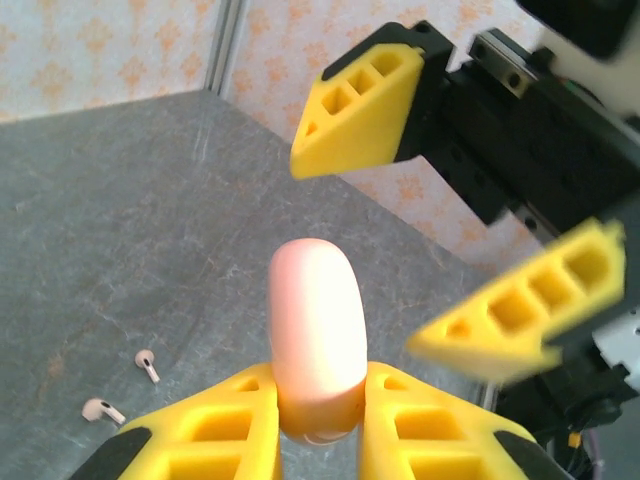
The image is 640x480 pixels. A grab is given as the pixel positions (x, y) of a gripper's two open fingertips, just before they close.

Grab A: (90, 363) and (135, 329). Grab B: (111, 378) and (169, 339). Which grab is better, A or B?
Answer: B

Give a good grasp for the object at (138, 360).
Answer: [[128, 395], [160, 337]]

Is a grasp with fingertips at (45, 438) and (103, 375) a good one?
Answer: No

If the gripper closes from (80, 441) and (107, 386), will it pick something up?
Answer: Yes

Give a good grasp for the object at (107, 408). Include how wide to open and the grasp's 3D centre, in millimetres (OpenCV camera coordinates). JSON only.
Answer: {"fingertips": [[92, 450], [105, 378]], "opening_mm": 59, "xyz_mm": [-176, 140, 318]}

